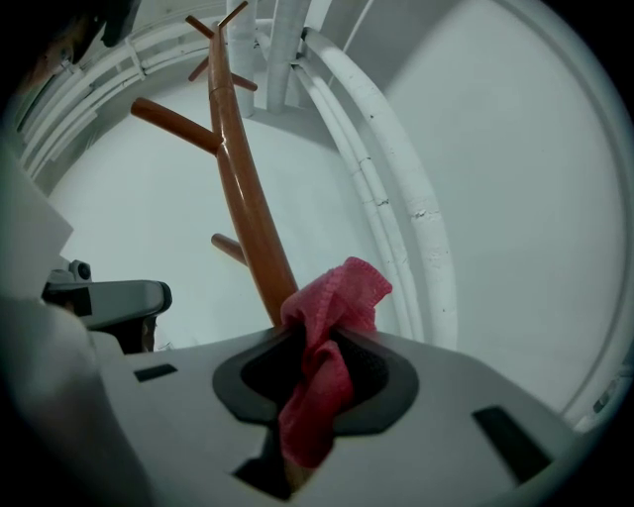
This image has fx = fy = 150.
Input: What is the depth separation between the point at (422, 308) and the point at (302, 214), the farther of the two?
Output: 27.9cm
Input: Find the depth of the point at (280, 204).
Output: 68.1cm
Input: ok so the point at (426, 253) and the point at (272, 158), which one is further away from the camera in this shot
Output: the point at (272, 158)
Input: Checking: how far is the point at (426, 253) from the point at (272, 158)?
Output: 79.5cm
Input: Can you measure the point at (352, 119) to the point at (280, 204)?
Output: 60.1cm
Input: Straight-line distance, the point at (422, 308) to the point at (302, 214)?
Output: 63.3cm
